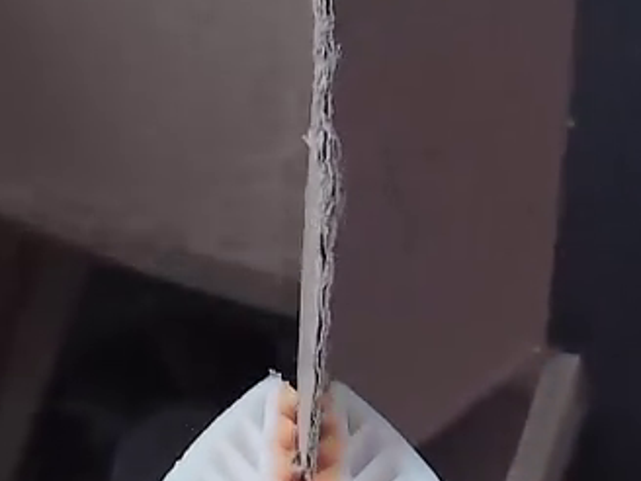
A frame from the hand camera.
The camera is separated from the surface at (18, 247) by 31cm.
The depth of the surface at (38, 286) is 32cm.
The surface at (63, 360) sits 29cm from the camera.
